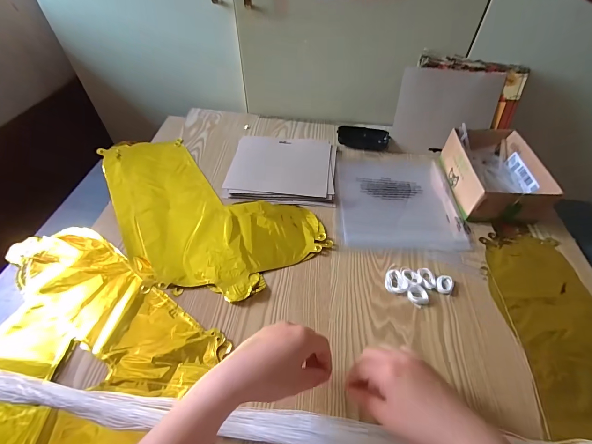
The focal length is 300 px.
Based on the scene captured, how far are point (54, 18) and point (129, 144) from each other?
44.9 cm

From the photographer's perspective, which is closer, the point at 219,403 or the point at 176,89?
the point at 219,403

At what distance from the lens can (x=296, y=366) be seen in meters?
0.278

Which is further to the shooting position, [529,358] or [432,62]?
[432,62]

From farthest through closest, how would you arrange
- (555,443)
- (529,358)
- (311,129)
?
(311,129)
(529,358)
(555,443)

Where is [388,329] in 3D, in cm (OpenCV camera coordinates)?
(12.4, 14.4, 39.9)

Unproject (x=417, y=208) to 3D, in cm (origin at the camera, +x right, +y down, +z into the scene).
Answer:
(22.2, -2.4, 54.6)

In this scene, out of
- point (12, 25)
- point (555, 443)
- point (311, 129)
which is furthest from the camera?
point (12, 25)

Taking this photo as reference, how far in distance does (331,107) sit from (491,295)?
538 millimetres

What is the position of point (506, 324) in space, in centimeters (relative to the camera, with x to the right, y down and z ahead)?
(28.4, 13.9, 40.5)

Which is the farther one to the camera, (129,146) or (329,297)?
(129,146)

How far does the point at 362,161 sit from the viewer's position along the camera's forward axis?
63.6 centimetres

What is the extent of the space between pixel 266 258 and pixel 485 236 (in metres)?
0.370

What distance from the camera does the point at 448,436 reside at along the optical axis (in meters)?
0.242

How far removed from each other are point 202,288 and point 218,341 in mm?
85

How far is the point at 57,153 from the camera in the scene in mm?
953

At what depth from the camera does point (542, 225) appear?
521mm

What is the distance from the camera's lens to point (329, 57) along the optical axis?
0.683 metres

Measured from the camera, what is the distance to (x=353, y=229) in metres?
0.514

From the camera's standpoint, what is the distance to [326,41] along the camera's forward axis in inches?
26.05

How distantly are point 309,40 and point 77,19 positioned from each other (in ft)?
2.062

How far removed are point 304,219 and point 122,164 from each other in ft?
1.275

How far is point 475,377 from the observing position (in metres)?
0.363
